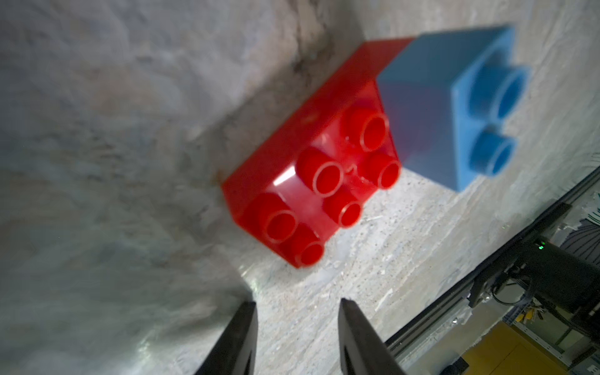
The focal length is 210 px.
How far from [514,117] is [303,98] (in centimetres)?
14.8

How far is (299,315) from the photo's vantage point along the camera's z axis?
0.118 meters

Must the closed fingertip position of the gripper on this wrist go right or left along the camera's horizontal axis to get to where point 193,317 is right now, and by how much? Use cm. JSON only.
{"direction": "left", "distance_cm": 4.1}

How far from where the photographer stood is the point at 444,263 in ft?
0.621

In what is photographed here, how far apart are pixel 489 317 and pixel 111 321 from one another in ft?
2.271

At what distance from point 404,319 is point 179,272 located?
0.730 feet

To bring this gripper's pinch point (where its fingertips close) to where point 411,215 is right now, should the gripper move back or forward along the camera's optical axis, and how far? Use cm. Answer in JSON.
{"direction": "forward", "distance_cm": 3.1}

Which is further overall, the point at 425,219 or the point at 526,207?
the point at 526,207

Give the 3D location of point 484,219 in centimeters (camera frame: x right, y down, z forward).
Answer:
(16.9, 2.4, 18.8)

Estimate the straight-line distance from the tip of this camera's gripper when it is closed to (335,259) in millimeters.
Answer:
30

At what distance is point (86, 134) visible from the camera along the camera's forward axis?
0.152 ft

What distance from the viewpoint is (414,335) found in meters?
0.247

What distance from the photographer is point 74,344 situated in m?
0.066

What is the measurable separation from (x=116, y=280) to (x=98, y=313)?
0.043 feet

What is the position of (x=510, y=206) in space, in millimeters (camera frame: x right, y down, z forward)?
(208, 14, 204)

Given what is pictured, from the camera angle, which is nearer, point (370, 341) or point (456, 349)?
point (370, 341)

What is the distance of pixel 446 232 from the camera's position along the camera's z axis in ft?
0.528

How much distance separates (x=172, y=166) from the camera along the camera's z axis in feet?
0.187

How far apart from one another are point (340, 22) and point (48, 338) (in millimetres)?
121

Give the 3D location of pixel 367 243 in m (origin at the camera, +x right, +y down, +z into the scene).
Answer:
(0.040, 0.027, 0.118)

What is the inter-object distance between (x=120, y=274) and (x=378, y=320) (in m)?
0.186

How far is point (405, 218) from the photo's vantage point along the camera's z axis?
125mm

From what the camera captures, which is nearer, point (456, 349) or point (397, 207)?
point (397, 207)

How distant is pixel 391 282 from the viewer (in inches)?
6.13

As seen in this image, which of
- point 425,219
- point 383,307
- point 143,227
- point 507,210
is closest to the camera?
point 143,227

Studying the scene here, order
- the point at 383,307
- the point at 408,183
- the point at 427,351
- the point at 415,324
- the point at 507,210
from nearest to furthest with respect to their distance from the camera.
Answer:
1. the point at 408,183
2. the point at 383,307
3. the point at 507,210
4. the point at 415,324
5. the point at 427,351

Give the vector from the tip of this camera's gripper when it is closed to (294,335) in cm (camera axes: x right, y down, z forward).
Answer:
(-0.1, 3.0, 3.0)
